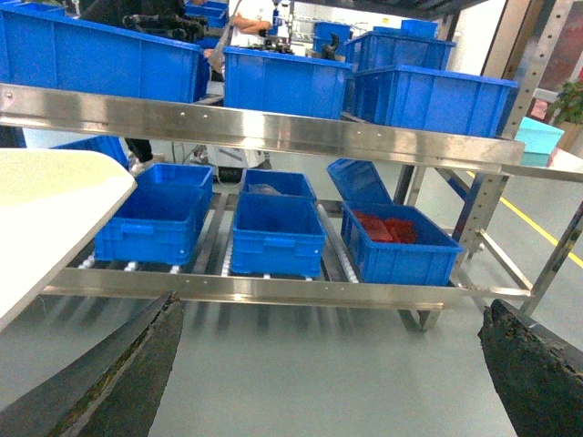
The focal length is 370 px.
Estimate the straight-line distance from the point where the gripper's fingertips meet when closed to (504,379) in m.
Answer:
0.056

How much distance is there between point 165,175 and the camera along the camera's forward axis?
200.9 centimetres

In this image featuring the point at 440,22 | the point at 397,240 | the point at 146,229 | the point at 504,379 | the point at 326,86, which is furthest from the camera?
the point at 440,22

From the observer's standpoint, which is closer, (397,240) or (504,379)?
(504,379)

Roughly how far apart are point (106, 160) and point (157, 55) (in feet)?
2.491

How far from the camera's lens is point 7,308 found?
0.191 metres

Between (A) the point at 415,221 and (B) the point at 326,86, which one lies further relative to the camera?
(A) the point at 415,221

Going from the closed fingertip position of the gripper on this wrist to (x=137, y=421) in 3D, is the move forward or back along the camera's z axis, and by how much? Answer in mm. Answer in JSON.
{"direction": "back", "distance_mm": 20}

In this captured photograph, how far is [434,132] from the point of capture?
100.5cm

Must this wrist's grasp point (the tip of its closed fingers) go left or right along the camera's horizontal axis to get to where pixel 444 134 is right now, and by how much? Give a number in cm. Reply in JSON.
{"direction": "right", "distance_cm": 39.5}

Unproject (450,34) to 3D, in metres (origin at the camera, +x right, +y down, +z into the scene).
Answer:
(0.733, -0.923, 1.741)

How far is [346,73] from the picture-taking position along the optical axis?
982 millimetres

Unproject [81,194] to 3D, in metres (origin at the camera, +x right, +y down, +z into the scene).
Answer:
(-0.167, -0.024, 0.280)

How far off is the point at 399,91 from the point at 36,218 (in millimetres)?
941

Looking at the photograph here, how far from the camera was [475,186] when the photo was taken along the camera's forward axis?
133.8 centimetres

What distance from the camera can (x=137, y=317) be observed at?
0.087 metres

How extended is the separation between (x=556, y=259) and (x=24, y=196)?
1.918 m

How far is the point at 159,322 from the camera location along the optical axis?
0.282 ft

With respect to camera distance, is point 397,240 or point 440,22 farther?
point 440,22

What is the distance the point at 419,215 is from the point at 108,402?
1682mm

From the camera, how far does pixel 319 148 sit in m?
1.008

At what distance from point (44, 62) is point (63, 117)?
132 mm

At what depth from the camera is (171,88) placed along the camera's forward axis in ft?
3.181

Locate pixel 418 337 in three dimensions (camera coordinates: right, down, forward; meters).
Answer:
(0.516, 0.479, 1.556)

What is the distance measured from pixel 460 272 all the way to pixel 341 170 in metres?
0.748

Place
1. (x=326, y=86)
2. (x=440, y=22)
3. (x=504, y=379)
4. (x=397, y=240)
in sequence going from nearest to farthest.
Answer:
(x=504, y=379) → (x=326, y=86) → (x=397, y=240) → (x=440, y=22)

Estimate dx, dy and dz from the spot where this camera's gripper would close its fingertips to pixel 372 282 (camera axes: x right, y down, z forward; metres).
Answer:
(0.253, 0.180, 1.191)
